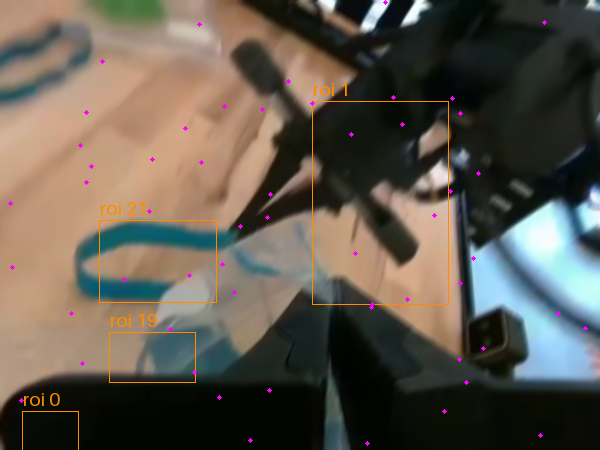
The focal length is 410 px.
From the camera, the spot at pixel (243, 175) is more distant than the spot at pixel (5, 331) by 175mm.
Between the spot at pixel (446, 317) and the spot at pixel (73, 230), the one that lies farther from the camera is the spot at pixel (446, 317).
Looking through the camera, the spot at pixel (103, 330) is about 265mm away.
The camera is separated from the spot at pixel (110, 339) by 264mm.
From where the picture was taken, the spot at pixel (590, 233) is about 2140mm away.
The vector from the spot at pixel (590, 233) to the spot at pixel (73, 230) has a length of 2482mm.
